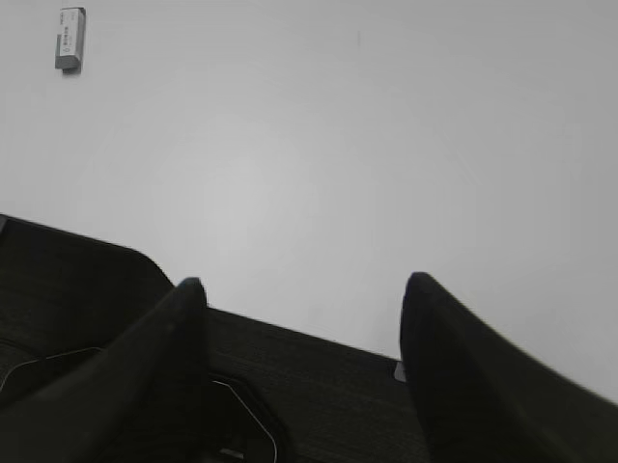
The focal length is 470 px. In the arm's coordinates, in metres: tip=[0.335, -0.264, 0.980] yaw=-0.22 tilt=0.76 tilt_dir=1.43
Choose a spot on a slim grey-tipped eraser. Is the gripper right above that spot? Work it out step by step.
Slim grey-tipped eraser: at (70, 40)
Going straight down, the gripper lands at: (328, 367)
Gap right in the image ~ -0.191 m
Gap up in the image ~ 0.234 m
Image right, in the arm's axes = (cos(yaw), sin(yaw)) = (cos(-0.22), sin(-0.22)) = (0.976, -0.218)
Image up, in the arm's axes = (-sin(yaw), cos(yaw)) = (0.218, 0.976)
Move = gap right * image right + gap up * image up = -0.191 * (0.976, -0.218) + 0.234 * (0.218, 0.976) = (-0.135, 0.270) m
Goal = tip + move = (0.335, -0.264) + (-0.135, 0.270) = (0.200, 0.006) m
Distance to move = sqrt((-0.135)**2 + 0.270**2) = 0.302 m
Lined up (within 0.02 m)? 0.302 >= 0.02, so no
